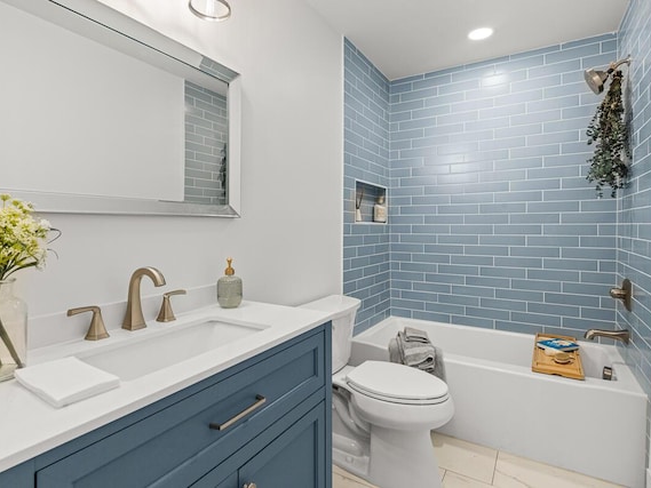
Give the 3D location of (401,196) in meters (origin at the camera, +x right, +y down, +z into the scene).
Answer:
(0.64, -0.41, 3.23)

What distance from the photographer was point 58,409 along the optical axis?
0.68 meters

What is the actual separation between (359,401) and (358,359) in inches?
30.5

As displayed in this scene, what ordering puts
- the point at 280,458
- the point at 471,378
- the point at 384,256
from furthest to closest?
the point at 384,256
the point at 471,378
the point at 280,458

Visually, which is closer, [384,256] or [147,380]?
[147,380]

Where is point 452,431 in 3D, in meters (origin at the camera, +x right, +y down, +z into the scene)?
(0.77, 1.14, 2.31)

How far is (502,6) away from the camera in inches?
87.0

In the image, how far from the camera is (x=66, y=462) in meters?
0.62

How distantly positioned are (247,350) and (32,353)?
1.89 feet

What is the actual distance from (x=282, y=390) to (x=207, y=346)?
38cm

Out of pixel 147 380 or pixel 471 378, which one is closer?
pixel 147 380

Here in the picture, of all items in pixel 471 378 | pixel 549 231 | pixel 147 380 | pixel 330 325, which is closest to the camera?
pixel 147 380

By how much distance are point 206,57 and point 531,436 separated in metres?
2.48

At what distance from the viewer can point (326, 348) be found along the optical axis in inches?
53.3

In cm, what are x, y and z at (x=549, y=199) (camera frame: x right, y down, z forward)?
(159, -32, 268)

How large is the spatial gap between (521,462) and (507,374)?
0.46 m

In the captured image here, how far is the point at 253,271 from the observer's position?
181 cm

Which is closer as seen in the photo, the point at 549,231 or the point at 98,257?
the point at 98,257

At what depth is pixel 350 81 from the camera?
8.68 feet

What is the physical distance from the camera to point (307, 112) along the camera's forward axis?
2.19m

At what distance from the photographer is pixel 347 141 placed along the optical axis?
260 centimetres

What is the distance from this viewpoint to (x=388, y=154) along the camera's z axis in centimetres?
326

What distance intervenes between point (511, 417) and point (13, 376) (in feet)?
7.51
